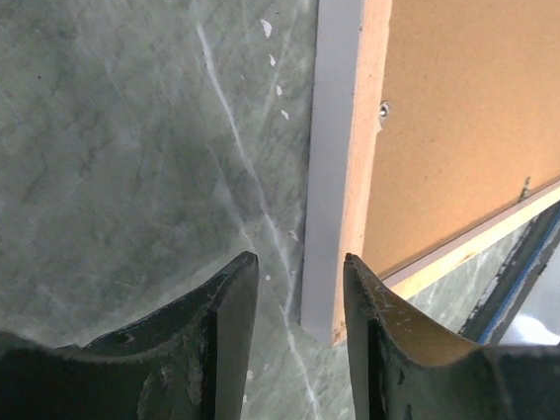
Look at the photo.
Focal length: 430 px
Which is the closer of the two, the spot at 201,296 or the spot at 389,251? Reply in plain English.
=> Pretty sure it's the spot at 201,296.
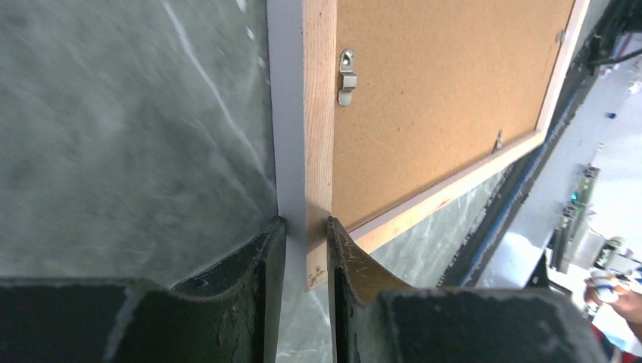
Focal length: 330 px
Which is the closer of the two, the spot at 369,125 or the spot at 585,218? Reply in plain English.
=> Pretty sure it's the spot at 369,125.
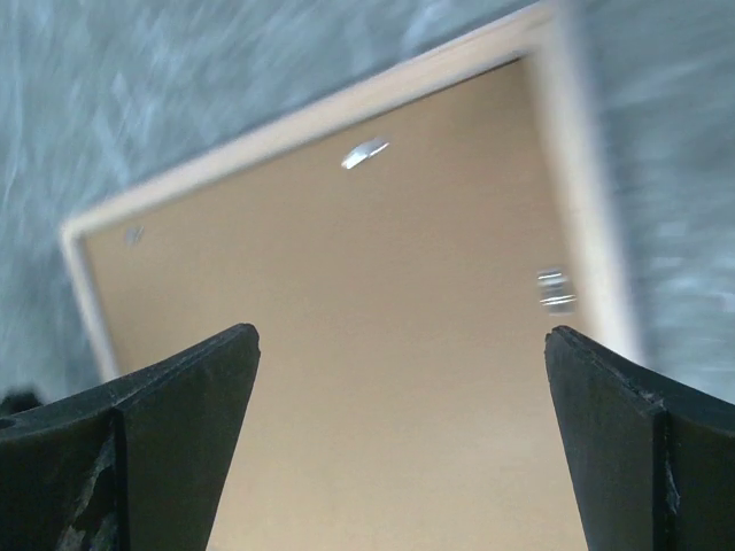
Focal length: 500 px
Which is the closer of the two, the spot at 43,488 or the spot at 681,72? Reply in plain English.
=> Pretty sure it's the spot at 43,488.
